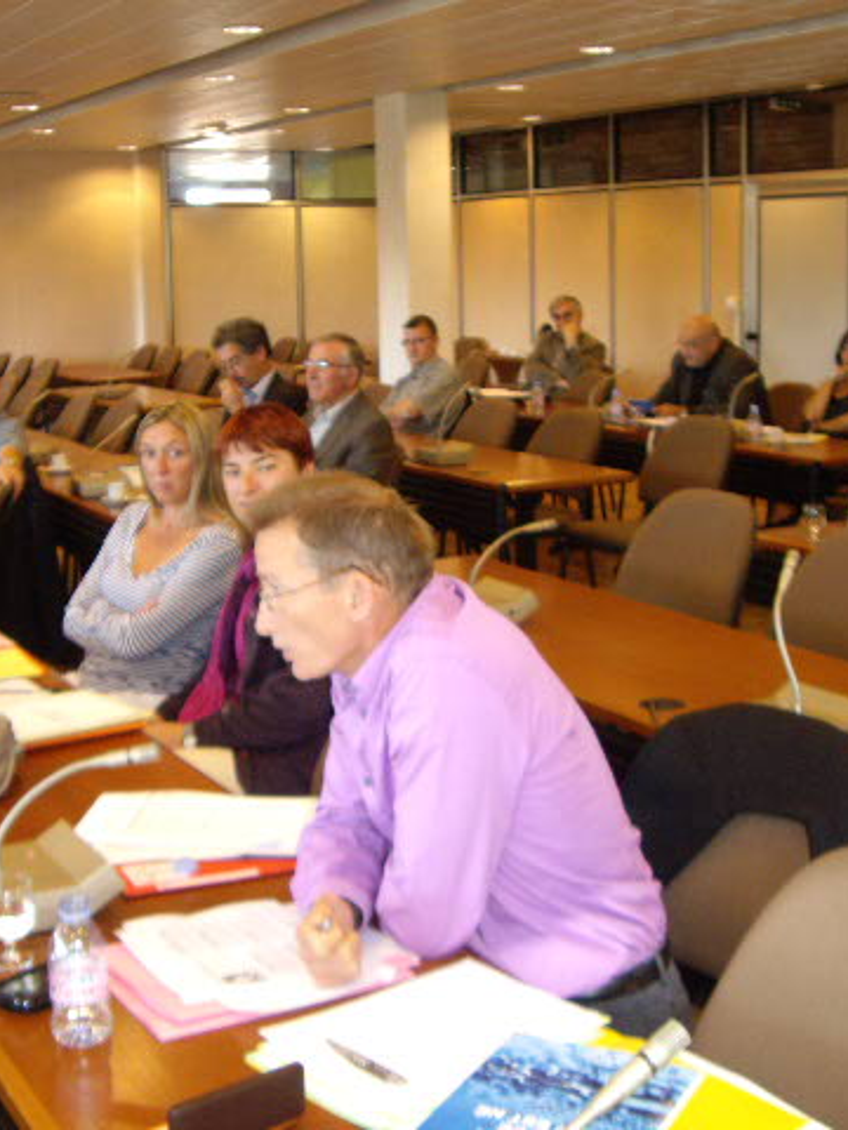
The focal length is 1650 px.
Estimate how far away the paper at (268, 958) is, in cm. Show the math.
Edges: (133, 956), (417, 958)
True span ≈ 33.3 cm
Apparent span = √((417 - 133)² + (958 - 956)²) = 284 px
Depth = focal length · true span / apparent span = 1650 · 33.3 / 284 = 193.5 cm
